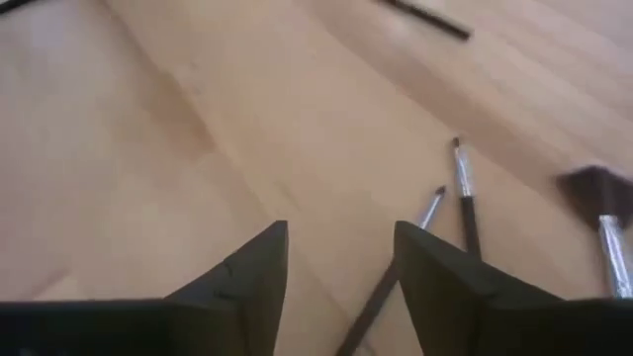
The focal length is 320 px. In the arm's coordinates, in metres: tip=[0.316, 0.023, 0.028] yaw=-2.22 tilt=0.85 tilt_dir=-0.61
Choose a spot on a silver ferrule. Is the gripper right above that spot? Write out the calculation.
Silver ferrule: at (465, 176)
Where the gripper would land: (340, 267)
Error right in the image ≈ 0.070 m
Error up in the image ≈ 0.048 m
Image right, in the arm's axes = (cos(yaw), sin(yaw)) = (cos(-2.22), sin(-2.22)) = (-0.605, -0.797)
Image up, in the arm's axes = (-sin(yaw), cos(yaw)) = (0.797, -0.605)
Move = error right * image right + error up * image up = 0.070 * (-0.605, -0.797) + 0.048 * (0.797, -0.605) = (-0.004, -0.085) m
Goal = tip + move = (0.316, 0.023) + (-0.004, -0.085) = (0.312, -0.062) m
Length of the move = sqrt((-0.004)^2 + (-0.085)^2) = 0.085 m
Lined up (within 0.02 m)? 0.085 >= 0.02, so no
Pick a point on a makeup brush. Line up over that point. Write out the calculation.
Makeup brush: at (596, 191)
Where the gripper would land: (340, 267)
Error right in the image ≈ 0.137 m
Error up in the image ≈ 0.039 m
Image right, in the arm's axes = (cos(yaw), sin(yaw)) = (cos(-2.22), sin(-2.22)) = (-0.605, -0.797)
Image up, in the arm's axes = (-sin(yaw), cos(yaw)) = (0.797, -0.605)
Move = error right * image right + error up * image up = 0.137 * (-0.605, -0.797) + 0.039 * (0.797, -0.605) = (-0.052, -0.133) m
Goal = tip + move = (0.316, 0.023) + (-0.052, -0.133) = (0.264, -0.110) m
Length of the move = sqrt((-0.052)^2 + (-0.133)^2) = 0.143 m
Already lined up (within 0.02 m)? 0.143 >= 0.02, so no
